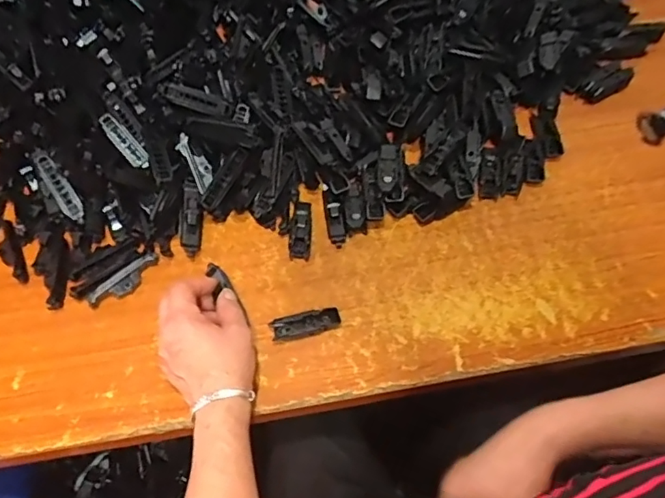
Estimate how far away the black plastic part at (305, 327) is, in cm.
52.6
